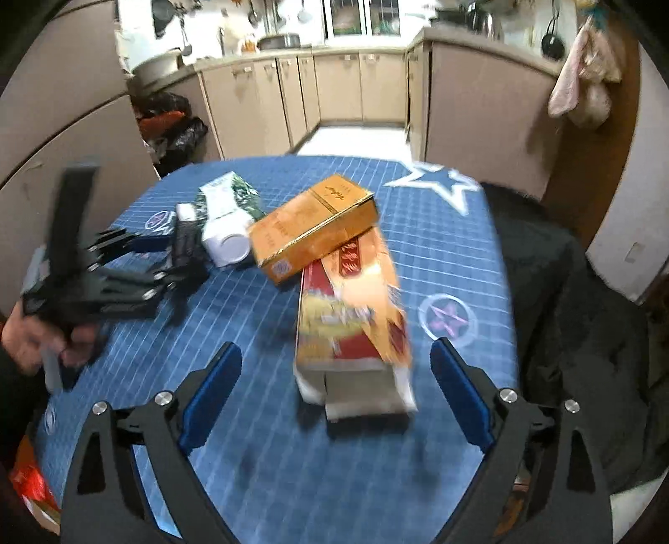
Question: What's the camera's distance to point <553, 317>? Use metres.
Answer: approx. 0.431 m

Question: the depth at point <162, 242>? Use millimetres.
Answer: approx. 226 mm

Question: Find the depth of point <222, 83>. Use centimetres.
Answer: approx. 75.2 cm

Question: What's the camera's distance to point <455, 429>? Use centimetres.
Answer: approx. 11.5 cm

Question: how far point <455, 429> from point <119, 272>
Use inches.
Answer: approx. 9.6 in

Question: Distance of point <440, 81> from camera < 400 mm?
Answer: no

